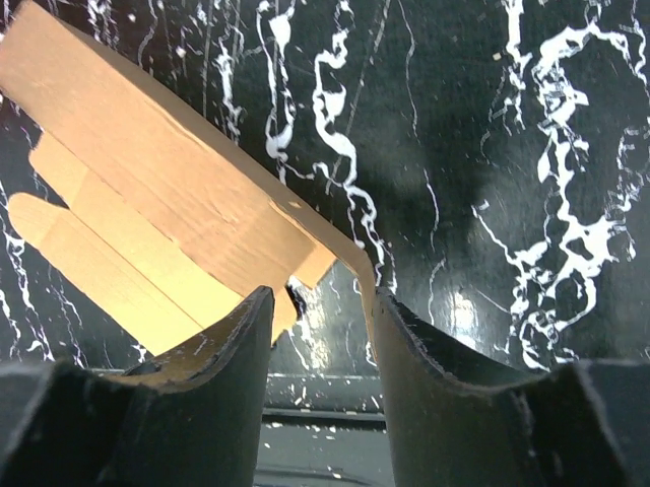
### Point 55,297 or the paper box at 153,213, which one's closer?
The paper box at 153,213

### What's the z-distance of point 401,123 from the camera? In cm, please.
25.7 cm

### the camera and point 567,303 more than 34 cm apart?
No

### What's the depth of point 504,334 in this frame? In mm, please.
265 mm

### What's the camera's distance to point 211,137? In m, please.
0.235 m

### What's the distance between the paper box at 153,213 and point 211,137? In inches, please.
2.4 in

